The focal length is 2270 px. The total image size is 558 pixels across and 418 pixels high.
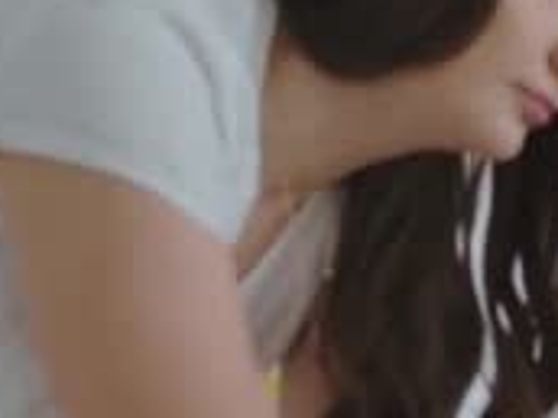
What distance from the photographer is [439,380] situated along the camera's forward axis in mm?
1247

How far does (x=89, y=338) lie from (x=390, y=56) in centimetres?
28

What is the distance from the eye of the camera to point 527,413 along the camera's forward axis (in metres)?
1.26

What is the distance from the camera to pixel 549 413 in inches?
50.7

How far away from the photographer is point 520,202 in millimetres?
1300

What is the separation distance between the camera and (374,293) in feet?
4.14

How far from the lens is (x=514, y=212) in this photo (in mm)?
1302

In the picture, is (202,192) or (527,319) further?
(527,319)

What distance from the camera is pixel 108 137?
940 millimetres

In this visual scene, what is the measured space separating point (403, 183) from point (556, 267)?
0.10 meters

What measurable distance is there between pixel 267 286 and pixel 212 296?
0.32 metres

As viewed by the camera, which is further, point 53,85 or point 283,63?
point 283,63

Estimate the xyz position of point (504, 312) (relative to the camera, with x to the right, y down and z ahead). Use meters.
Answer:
(0.13, 0.06, 1.29)

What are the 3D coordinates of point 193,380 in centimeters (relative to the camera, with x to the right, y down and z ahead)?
(-3, 7, 90)

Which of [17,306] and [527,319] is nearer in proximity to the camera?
[17,306]

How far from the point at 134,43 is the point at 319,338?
33 centimetres

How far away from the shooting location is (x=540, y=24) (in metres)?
1.13

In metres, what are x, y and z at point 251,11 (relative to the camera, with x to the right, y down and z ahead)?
(-0.01, -0.09, 1.08)

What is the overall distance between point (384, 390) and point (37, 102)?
34 centimetres

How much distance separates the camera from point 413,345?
1.25 m
